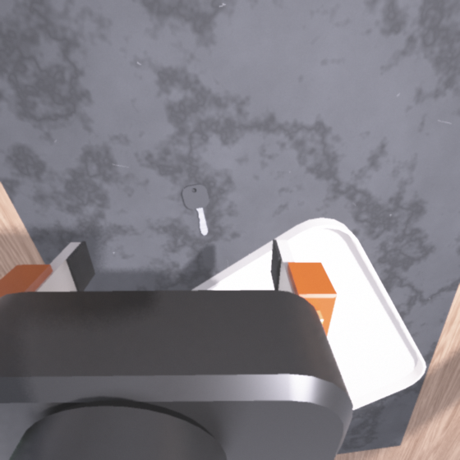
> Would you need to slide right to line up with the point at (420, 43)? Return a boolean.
True
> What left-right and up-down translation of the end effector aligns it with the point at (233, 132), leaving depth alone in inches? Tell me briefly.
Move 1.3 inches to the right and 2.3 inches up.
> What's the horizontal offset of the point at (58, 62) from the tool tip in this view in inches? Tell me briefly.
Roughly 3.3 inches to the left.
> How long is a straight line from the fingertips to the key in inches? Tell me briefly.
The gap is 3.1 inches.
